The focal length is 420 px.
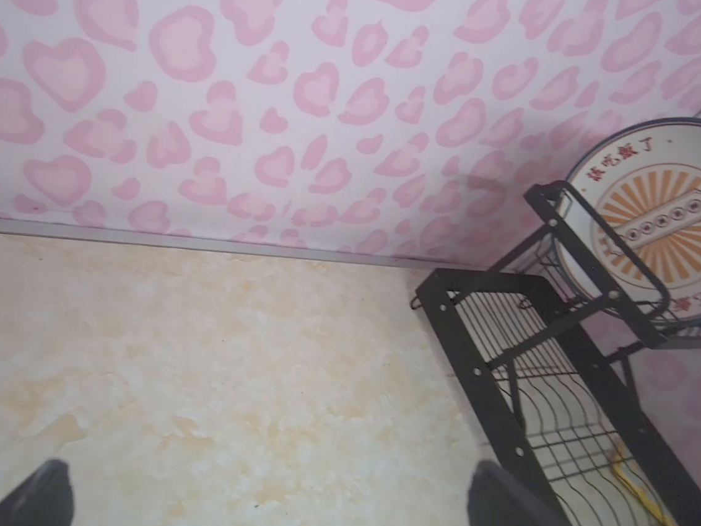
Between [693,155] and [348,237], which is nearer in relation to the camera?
[693,155]

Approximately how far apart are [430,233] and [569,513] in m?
0.412

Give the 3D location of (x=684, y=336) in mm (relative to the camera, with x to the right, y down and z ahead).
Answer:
(312, 65, 480)

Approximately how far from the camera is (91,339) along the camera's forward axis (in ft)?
1.321

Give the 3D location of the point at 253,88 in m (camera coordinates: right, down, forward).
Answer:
(-0.112, -0.185, 0.453)

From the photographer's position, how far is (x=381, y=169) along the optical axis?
0.623 meters

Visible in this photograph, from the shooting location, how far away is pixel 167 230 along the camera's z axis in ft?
1.818

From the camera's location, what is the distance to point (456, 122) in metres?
0.608

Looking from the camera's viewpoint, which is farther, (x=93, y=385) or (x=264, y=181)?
(x=264, y=181)

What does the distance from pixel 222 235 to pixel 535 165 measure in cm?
51.6

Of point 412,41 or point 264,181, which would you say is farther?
point 264,181

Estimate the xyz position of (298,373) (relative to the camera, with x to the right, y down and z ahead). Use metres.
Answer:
(-0.070, 0.128, 0.522)

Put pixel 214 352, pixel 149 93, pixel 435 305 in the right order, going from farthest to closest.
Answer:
pixel 435 305 > pixel 214 352 > pixel 149 93

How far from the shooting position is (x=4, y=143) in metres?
0.379

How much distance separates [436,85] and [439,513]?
18.76 inches

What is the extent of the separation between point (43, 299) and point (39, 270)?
0.037 metres

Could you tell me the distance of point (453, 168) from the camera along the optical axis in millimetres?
677

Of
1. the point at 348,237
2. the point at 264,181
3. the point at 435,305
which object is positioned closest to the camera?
the point at 264,181

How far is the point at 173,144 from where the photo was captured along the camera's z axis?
0.462m

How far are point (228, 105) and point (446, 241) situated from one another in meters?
0.498

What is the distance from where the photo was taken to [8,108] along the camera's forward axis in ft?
1.176

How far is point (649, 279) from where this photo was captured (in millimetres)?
468

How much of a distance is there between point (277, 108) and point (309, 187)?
136 mm
